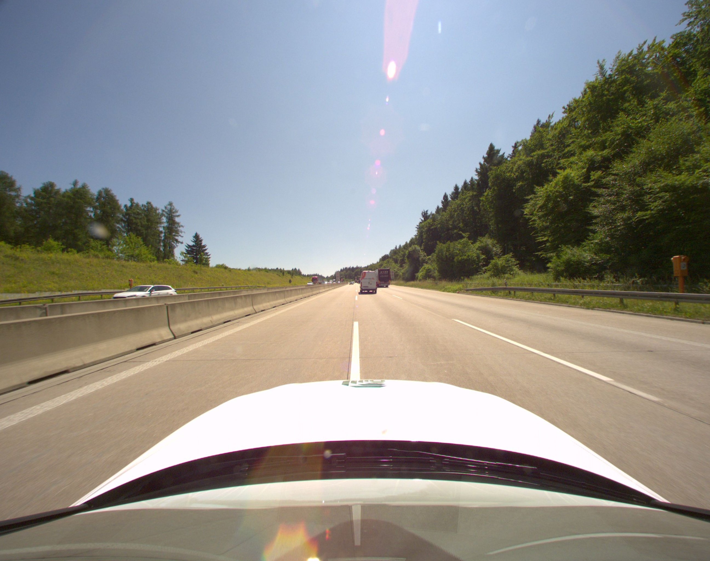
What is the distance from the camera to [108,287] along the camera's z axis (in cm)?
3125

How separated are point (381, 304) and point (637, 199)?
52.3 ft

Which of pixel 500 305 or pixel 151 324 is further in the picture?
pixel 500 305

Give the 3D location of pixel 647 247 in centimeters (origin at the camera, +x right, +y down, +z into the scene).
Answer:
(1552, -170, 1433)

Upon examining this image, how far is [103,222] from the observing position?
62.7 meters

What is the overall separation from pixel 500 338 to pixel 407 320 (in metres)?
3.80

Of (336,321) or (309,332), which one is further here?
(336,321)

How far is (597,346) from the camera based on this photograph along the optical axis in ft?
18.6

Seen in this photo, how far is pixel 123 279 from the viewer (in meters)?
35.5

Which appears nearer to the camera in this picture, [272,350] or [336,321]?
[272,350]

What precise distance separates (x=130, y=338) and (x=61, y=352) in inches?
55.9

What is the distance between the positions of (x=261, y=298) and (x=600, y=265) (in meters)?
21.1

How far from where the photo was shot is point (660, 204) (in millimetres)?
12439

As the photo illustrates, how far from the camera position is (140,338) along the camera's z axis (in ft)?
21.2

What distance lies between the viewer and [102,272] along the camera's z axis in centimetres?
3416

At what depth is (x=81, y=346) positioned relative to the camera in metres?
5.12

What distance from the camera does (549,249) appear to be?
94.0 ft

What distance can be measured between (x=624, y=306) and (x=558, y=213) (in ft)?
56.9

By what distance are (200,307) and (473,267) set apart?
116ft

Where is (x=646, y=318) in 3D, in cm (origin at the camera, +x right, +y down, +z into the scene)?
(994, 136, 922)

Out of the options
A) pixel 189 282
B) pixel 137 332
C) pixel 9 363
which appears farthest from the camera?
pixel 189 282

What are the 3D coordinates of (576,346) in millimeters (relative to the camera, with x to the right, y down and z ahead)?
(4664, 1441, 5730)

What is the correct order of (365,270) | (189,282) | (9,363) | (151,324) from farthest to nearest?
1. (189,282)
2. (365,270)
3. (151,324)
4. (9,363)
